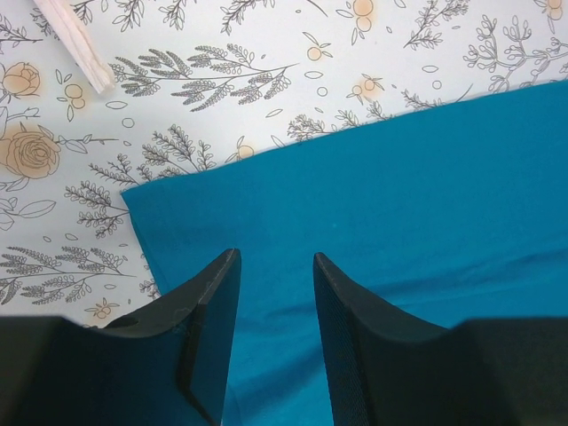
> Quick check: fingertips to the cloth at (438, 204), along the approach axis, how far? Reply in plain English.
The cloth at (438, 204) is 8.0 cm ahead.
> How far left or right of the fingertips is the cloth at (438, 204)? Reply in plain English.
11.4 cm right.
